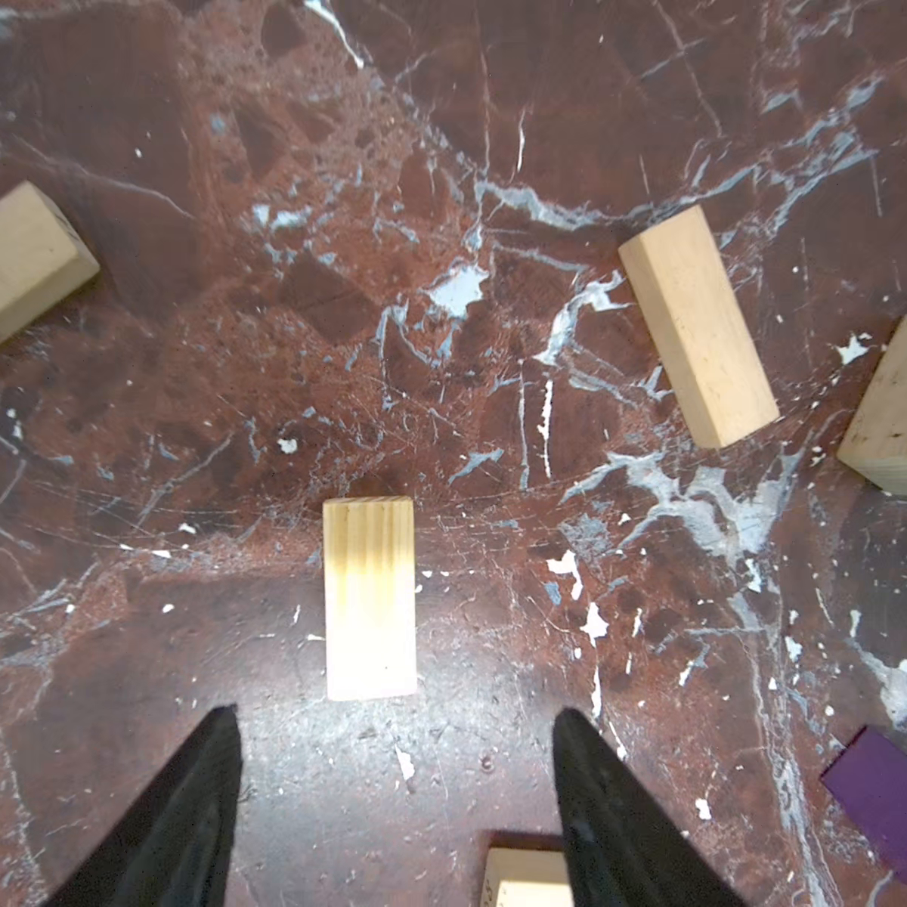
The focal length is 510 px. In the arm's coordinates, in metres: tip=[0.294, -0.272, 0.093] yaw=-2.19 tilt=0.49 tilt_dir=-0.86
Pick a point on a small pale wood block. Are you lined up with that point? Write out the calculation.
Small pale wood block: pixel (369, 598)
Going straight down, the gripper lands at: (369, 622)
Error right in the image ≈ 0.001 m
Error up in the image ≈ 0.008 m
Image right, in the arm's axes = (cos(yaw), sin(yaw)) = (cos(-2.19), sin(-2.19)) = (-0.580, -0.814)
Image up, in the arm's axes = (-sin(yaw), cos(yaw)) = (0.814, -0.580)
Move = error right × image right + error up × image up = 0.001 × (-0.580, -0.814) + 0.008 × (0.814, -0.580) = (0.006, -0.005) m
New position = tip + move = (0.294, -0.272) + (0.006, -0.005) = (0.300, -0.277) m
Length of the move = √(0.006² + (-0.005)²) = 0.008 m
Lined up (within 0.02 m)? 0.008 < 0.02, so yes
